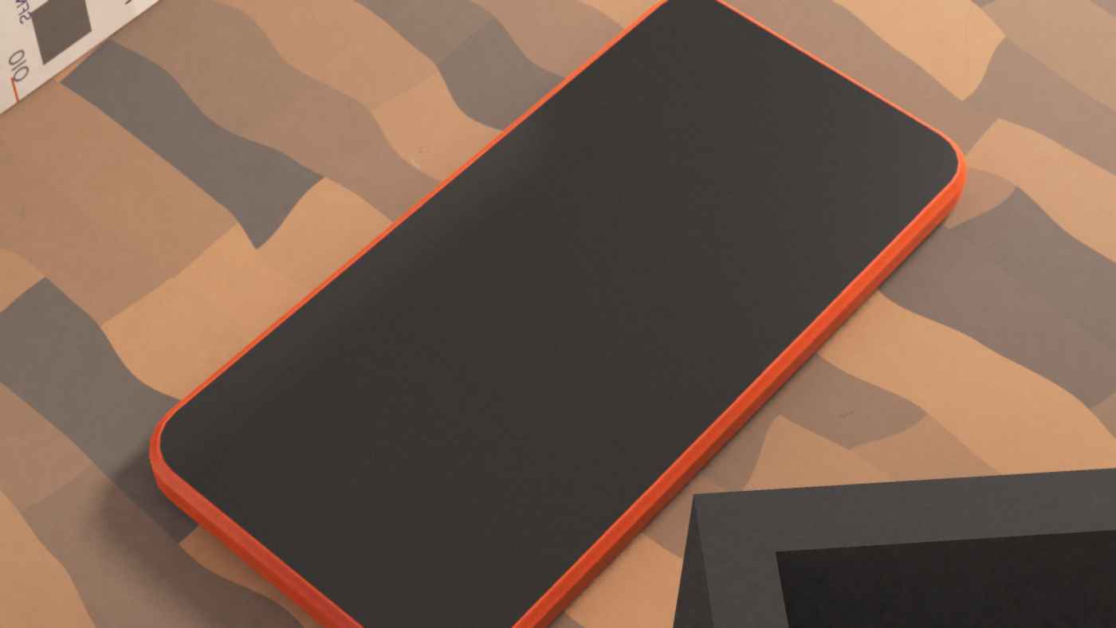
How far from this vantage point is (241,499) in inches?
13.14

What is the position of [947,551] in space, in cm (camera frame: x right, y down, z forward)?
(5.0, 3.0, 25.8)

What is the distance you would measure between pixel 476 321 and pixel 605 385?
26 mm

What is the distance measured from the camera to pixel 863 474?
350 mm

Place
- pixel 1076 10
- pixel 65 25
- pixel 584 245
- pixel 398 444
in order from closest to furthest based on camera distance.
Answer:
1. pixel 398 444
2. pixel 584 245
3. pixel 65 25
4. pixel 1076 10

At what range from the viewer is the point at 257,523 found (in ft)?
1.087

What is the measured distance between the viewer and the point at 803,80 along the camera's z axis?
1.295 ft

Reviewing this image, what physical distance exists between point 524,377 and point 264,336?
47 mm

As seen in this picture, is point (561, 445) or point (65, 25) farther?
point (65, 25)

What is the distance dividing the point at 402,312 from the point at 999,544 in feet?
0.441

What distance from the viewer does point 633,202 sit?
375mm

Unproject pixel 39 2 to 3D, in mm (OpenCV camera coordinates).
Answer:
(-99, -60, 385)

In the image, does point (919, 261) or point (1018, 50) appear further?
point (1018, 50)

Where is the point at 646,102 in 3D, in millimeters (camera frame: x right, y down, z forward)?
(17, -41, 390)

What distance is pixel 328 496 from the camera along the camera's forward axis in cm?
33.5

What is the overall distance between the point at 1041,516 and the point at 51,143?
0.709 feet

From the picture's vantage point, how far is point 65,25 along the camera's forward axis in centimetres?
39.4

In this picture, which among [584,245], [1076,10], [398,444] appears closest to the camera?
[398,444]

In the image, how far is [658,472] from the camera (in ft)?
1.113

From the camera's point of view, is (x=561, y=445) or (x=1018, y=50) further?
(x=1018, y=50)

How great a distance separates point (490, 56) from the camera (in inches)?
16.05

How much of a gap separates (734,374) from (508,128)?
2.77 inches

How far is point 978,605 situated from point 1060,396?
10.0cm
